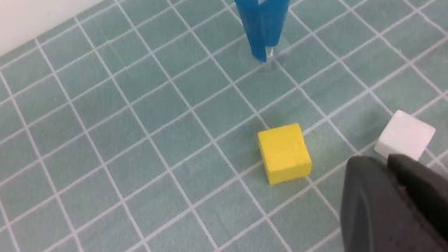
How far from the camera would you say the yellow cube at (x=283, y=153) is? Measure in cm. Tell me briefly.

That's 40 centimeters.

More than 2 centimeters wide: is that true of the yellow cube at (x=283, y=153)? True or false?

True

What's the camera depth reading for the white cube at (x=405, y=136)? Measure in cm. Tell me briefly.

40 centimeters.

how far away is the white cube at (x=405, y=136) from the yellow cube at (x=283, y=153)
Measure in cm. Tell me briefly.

Roughly 10 centimeters in a straight line.

